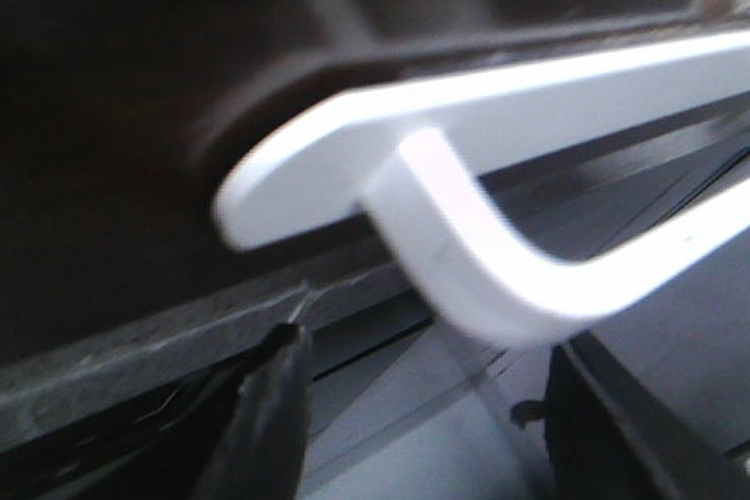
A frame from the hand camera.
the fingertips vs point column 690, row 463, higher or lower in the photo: Higher.
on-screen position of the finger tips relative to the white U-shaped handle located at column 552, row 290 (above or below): Below.
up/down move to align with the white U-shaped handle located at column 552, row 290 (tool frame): Up 3 centimetres.
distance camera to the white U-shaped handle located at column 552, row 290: 9 centimetres.
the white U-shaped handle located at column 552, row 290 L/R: Right.
